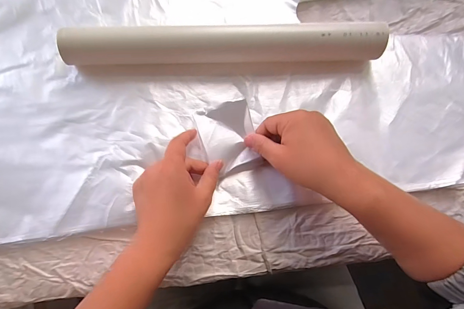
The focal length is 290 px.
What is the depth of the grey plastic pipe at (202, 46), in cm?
33.1
